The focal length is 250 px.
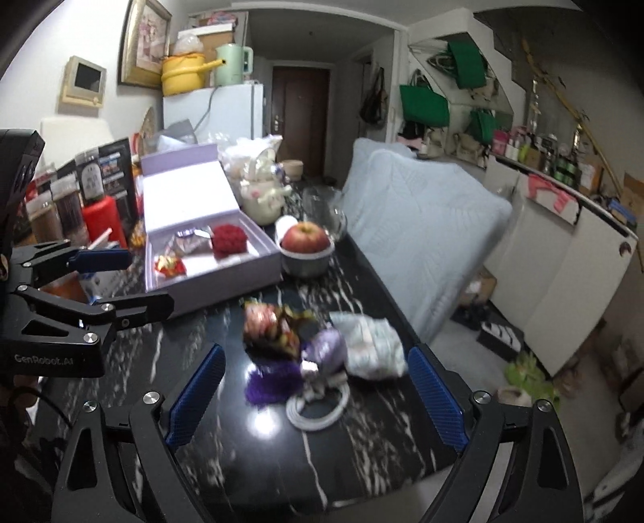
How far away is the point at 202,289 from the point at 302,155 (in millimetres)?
3909

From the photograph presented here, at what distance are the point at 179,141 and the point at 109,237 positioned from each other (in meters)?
0.42

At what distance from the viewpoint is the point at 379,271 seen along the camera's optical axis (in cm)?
59.2

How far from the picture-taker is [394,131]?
1732 mm

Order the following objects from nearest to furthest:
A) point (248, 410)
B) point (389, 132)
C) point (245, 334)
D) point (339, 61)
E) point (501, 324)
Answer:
point (248, 410) → point (245, 334) → point (501, 324) → point (389, 132) → point (339, 61)

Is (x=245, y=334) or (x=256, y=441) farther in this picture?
(x=245, y=334)

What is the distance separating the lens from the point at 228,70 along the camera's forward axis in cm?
82.8

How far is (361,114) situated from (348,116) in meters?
1.17

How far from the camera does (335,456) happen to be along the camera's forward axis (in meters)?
0.19

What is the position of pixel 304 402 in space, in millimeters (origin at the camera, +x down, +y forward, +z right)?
(135, 236, -14)

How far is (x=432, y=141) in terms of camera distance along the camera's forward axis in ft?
5.75

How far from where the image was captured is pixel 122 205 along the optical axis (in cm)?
45.2

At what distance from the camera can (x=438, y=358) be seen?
1.15 meters

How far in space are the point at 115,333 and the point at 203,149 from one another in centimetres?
64.6

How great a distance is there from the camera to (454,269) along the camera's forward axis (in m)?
0.41

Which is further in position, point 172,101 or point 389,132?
point 389,132

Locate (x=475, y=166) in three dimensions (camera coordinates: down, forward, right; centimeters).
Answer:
(-95.5, 170.4, 139.5)
